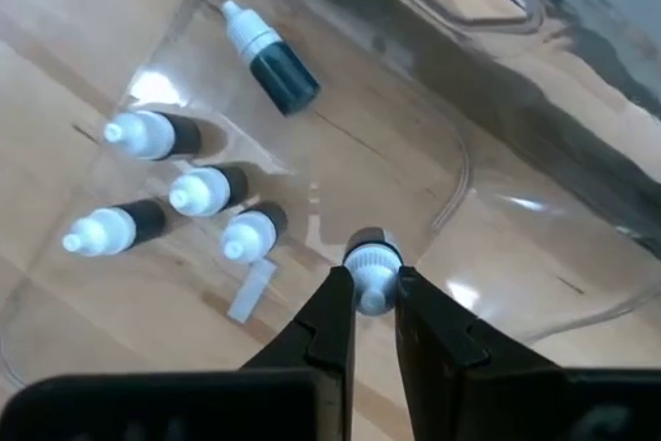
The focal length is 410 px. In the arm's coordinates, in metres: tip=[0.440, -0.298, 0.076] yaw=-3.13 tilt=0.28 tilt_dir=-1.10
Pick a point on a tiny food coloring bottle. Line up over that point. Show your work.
Tiny food coloring bottle: pixel (371, 266)
Spot straight below the gripper: (378, 237)
Error right in the picture ≈ 0.000 m
Error up in the picture ≈ 0.006 m (measured parallel to the ground, though from here the point appears below the landing spot)
Picture right, in the arm's axes = (cos(yaw), sin(yaw)) = (cos(-3.13), sin(-3.13)) = (-1.000, -0.012)
Picture up, in the arm's axes = (-sin(yaw), cos(yaw)) = (0.012, -1.000)
Move = error right · picture right + error up · picture up = 0.000 · (-1.000, -0.012) + 0.006 · (0.012, -1.000) = (0.000, -0.006) m
Target = tip + move = (0.440, -0.298) + (0.000, -0.006) = (0.440, -0.304) m
Length of the move = √(0.000² + (-0.006)²) = 0.006 m
Lined up to begin with (within 0.02 m)? 0.006 < 0.02, so yes
